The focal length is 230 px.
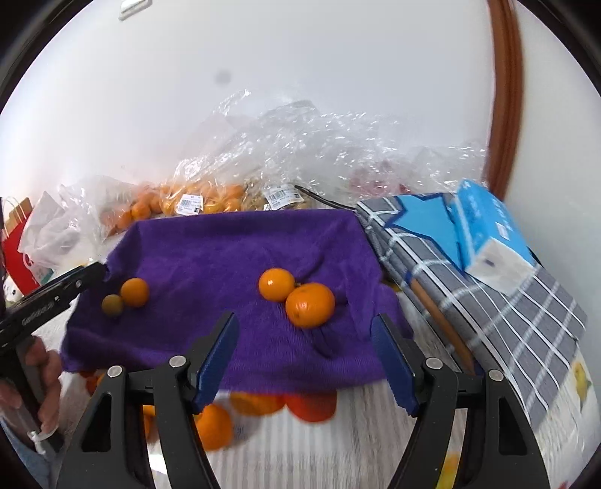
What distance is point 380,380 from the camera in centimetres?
15.5

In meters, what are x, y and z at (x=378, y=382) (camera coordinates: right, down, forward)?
(0.058, 0.100, 0.158)

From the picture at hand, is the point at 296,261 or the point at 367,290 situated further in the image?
the point at 296,261

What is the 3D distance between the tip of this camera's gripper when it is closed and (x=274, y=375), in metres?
0.05

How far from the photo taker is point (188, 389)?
0.06 metres

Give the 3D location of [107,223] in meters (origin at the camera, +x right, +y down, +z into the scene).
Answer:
(-0.337, -0.056, 0.284)

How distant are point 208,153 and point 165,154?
11.2 centimetres

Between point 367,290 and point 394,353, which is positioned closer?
point 394,353

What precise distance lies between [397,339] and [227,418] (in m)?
0.12

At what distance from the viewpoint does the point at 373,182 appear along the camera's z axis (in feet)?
1.14

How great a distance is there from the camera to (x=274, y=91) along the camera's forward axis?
33.1 cm

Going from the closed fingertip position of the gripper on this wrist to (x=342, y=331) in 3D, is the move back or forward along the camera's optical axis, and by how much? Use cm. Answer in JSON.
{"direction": "forward", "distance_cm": 5.9}

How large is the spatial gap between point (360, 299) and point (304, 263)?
80mm

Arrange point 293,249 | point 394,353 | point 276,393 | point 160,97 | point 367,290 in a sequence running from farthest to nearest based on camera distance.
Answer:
point 160,97, point 293,249, point 367,290, point 276,393, point 394,353

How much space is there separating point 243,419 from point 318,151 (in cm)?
37.5

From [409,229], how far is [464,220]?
8.9 cm

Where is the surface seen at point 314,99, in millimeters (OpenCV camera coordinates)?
(16, -279, 343)

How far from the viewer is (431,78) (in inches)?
11.84

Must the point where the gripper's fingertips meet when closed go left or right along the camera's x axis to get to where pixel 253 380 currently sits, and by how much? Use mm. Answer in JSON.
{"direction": "left", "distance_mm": 37}

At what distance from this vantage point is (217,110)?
0.34 metres

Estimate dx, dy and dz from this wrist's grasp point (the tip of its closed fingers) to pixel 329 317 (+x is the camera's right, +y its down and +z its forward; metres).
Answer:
(0.018, 0.013, 0.055)

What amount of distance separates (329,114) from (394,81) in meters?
0.15

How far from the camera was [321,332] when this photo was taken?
7.38 inches

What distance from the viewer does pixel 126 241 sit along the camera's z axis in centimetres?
25.6

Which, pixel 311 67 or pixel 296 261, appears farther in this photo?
pixel 311 67

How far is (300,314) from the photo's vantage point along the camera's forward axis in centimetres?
18.2

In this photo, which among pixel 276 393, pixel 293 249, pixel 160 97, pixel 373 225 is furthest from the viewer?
pixel 160 97
